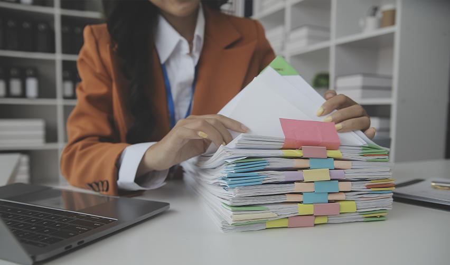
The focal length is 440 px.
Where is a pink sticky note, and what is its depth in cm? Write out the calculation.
Position in the image: (309, 134)
Endpoints: (282, 131), (338, 138)
Apparent size = sqrt((338 - 282)**2 + (138 - 131)**2) = 56 px
Physical size ~ 7.6 cm
Distance from the camera = focal length * physical size / apparent size = 440 * 7.6 / 56 = 59.7 cm
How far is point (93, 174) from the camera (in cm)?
79.4
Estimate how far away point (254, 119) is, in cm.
62.2
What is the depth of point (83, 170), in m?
0.812
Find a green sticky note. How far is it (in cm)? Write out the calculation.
Position in the image: (244, 208)
Endpoints: (222, 205), (268, 209)
Apparent size = sqrt((268 - 222)**2 + (209 - 205)**2) = 46 px
Physical size ~ 5.9 cm
Distance from the camera = focal length * physical size / apparent size = 440 * 5.9 / 46 = 56.4 cm
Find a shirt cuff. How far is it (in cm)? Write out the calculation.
Position in the image: (132, 167)
Endpoints: (124, 149), (150, 189)
Apparent size = sqrt((150 - 124)**2 + (189 - 149)**2) = 48 px
Physical size ~ 8.4 cm
Distance from the camera = focal length * physical size / apparent size = 440 * 8.4 / 48 = 77.0 cm
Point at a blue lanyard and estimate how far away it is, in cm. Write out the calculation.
Position in the image: (171, 98)
Endpoints: (165, 64), (174, 126)
Apparent size = sqrt((174 - 165)**2 + (126 - 64)**2) = 63 px
Physical size ~ 14.7 cm
Distance from the camera = focal length * physical size / apparent size = 440 * 14.7 / 63 = 102.7 cm
